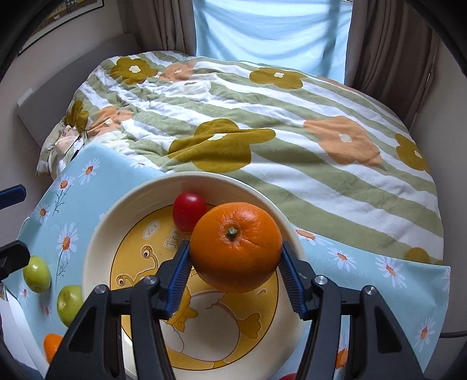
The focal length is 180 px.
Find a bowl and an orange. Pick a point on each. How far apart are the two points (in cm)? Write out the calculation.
Bowl: at (96, 251), depth: about 13.4 cm
Orange: at (235, 247), depth: about 9.1 cm
Offset across the image: about 14.0 cm
Depth offset = 13.4 - 9.1 = 4.3 cm
Distance = sqrt(offset across the image^2 + depth offset^2) = sqrt(14.0^2 + 4.3^2) = 14.6 cm
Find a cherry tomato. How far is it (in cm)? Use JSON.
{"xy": [188, 211], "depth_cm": 15.4}
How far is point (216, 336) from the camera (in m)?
0.116
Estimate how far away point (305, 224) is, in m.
0.364
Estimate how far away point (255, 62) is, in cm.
102.8
